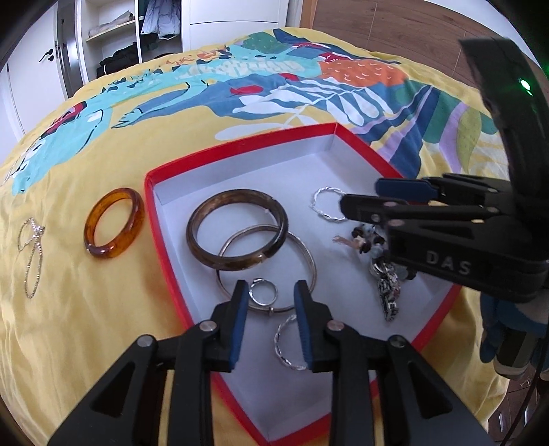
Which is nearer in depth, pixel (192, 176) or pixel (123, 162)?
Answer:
Pixel (192, 176).
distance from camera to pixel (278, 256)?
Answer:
Around 154 millimetres.
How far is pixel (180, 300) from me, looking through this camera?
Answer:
Around 102 millimetres.
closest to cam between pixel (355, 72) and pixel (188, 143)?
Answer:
Pixel (188, 143).
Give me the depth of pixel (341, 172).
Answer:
Around 213 millimetres.
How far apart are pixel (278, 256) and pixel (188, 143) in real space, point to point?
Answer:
Around 172 millimetres.
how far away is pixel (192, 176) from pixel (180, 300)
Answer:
Around 110 millimetres.
